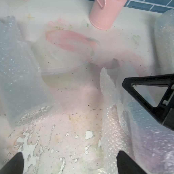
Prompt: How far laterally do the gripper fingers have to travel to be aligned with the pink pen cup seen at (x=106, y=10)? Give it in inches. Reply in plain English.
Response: The arm's lateral step to align the jaws with the pink pen cup seen at (x=106, y=10) is 4.3in right.

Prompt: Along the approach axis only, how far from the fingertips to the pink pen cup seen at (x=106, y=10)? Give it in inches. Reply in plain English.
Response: Depth-wise, along the approach, the pink pen cup seen at (x=106, y=10) lies in front of the fingers by 13.4in.

